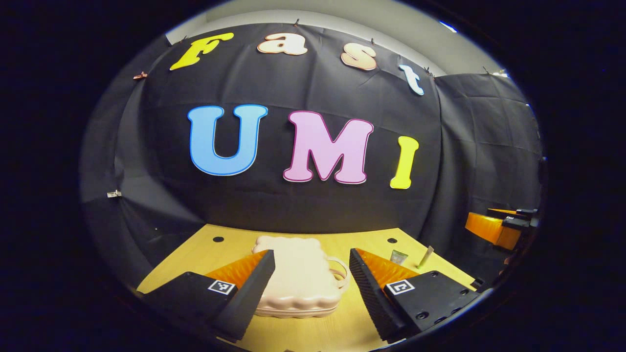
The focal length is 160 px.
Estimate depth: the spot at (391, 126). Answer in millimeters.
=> Approx. 625 mm.
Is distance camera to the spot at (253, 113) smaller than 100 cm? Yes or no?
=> Yes.
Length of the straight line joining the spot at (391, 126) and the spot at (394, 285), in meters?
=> Approx. 0.74 m.
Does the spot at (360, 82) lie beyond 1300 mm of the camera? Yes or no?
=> No.
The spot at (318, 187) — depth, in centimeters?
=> Approx. 64 cm.
